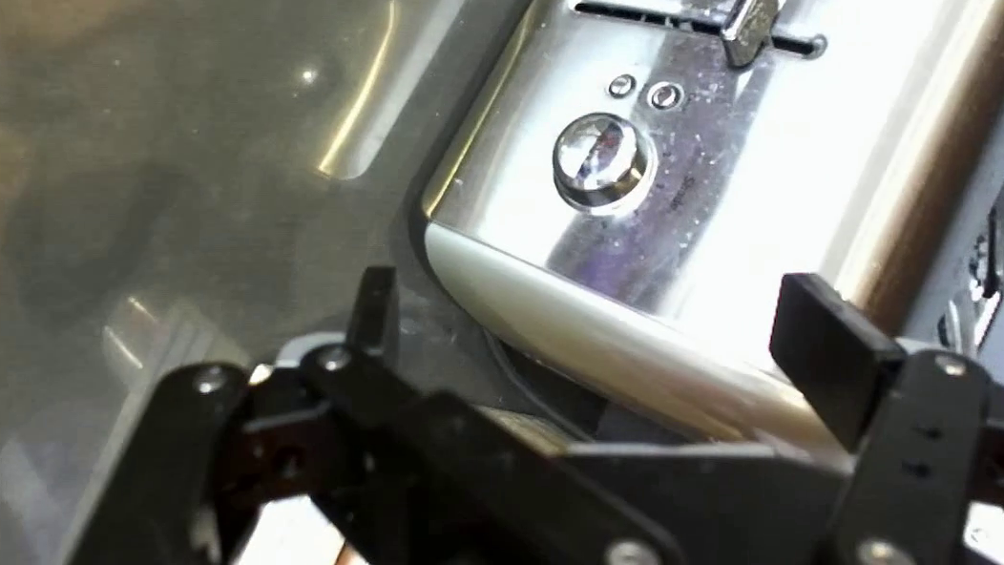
Is it wrong to say that the shiny circular knob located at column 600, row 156 sits left of the silver toaster from the camera's point of view?
No
If this photo is mirrored horizontally, which side of the silver toaster will the shiny circular knob be on, left or right?
Right
